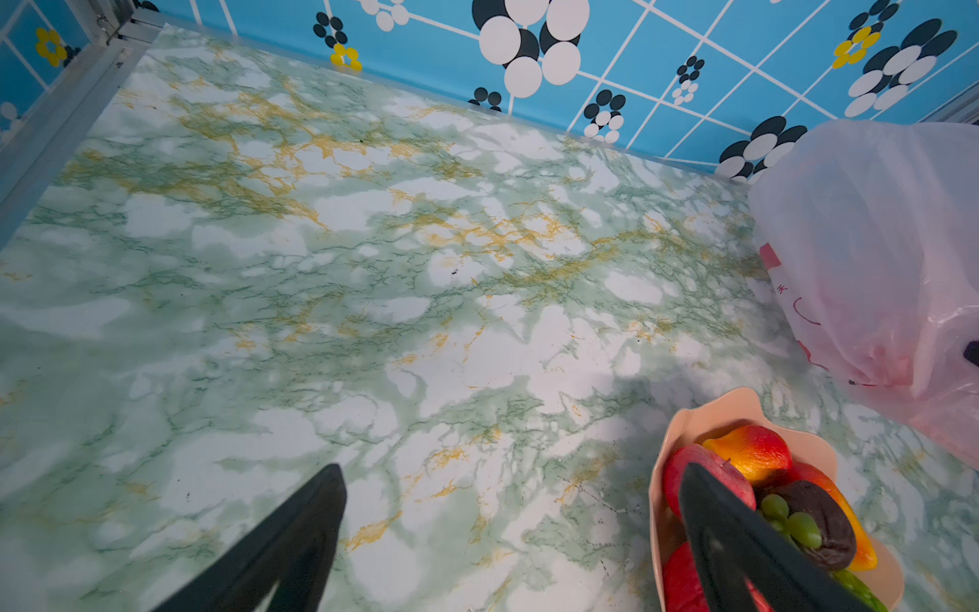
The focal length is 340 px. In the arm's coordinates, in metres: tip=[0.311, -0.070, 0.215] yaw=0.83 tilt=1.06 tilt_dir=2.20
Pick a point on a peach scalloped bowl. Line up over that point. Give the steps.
Peach scalloped bowl: at (701, 424)
Where the gripper would land: (414, 503)
Error right in the image: about 0.252 m
Error up in the image: about 0.060 m
Image right, in the arm's axes = (cos(yaw), sin(yaw)) = (cos(0.83), sin(0.83)) = (0.675, 0.738)
Image up, in the arm's axes = (-sin(yaw), cos(yaw)) = (-0.738, 0.675)
Move = error right * image right + error up * image up = 0.252 * (0.675, 0.738) + 0.060 * (-0.738, 0.675) = (0.126, 0.226) m
New position = tip + move = (0.311, -0.070) + (0.126, 0.226) = (0.437, 0.156) m
Distance to move = sqrt(0.126^2 + 0.226^2) = 0.259 m
Lined up before moving (within 0.02 m)? 0.259 >= 0.02, so no
